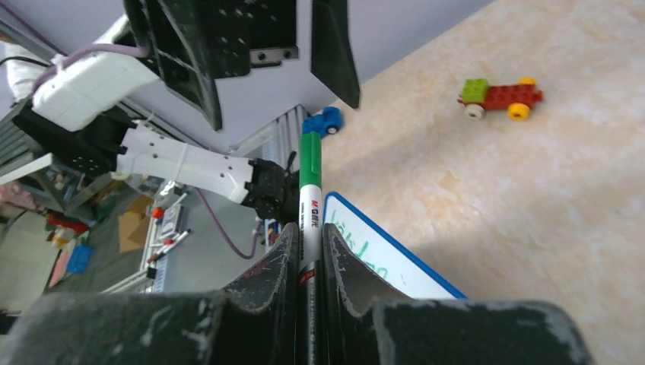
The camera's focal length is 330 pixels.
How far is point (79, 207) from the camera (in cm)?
346.3
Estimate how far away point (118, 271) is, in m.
2.57
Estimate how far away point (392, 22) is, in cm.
69.1
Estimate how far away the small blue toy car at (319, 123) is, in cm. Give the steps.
Physical size ≈ 9.2 cm
Endpoints: (303, 128), (342, 117)
Apparent size = √((342 − 303)² + (128 − 117)²) = 41 px
Depth = focal length × physical size ÷ apparent size = 330 × 9.2 ÷ 41 = 74.0 cm
